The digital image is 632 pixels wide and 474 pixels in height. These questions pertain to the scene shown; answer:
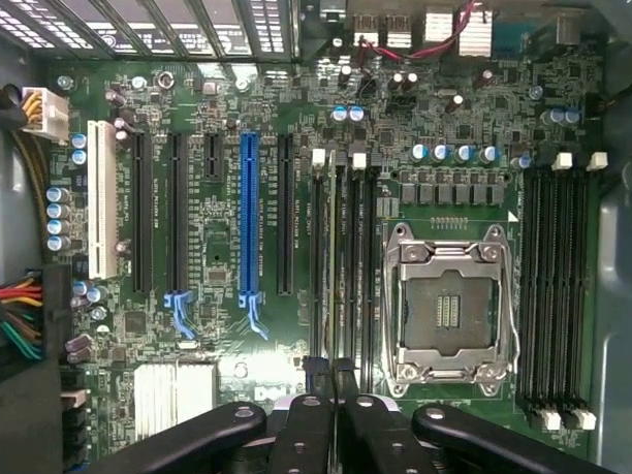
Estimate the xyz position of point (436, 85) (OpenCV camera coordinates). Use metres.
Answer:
(0.070, -0.088, 0.238)

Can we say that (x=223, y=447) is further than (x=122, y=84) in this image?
No

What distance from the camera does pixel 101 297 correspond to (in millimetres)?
232

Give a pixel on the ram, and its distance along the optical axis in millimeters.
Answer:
(334, 260), 233 millimeters

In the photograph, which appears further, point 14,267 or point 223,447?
point 14,267

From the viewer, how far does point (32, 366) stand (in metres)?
0.196

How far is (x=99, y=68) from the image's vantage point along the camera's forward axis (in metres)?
0.231

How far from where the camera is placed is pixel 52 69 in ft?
0.754

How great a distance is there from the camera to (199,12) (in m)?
0.182

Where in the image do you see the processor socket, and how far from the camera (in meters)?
[447,307], 0.238 meters

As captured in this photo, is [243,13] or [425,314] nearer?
[243,13]

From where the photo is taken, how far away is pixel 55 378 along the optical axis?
0.681 ft

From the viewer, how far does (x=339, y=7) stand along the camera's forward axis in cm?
20.7

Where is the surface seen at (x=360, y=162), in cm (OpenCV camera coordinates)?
(2.4, -3.9, 21.7)

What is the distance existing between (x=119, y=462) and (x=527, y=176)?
0.241m

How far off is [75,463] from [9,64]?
223 mm

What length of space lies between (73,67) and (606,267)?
331 millimetres

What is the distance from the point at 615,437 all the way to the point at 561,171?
155mm

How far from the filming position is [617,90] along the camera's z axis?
0.232m
